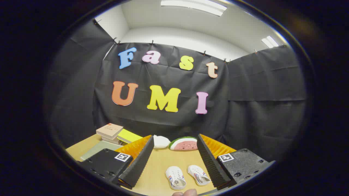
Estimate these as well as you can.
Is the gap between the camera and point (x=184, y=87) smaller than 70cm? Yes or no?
No.
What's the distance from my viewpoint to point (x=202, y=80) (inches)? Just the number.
43.0
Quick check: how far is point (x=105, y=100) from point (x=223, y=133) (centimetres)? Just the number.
169.8
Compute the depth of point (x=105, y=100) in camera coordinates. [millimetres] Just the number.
802
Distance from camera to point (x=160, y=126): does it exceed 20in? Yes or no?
Yes.
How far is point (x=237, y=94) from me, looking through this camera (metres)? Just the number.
1.023
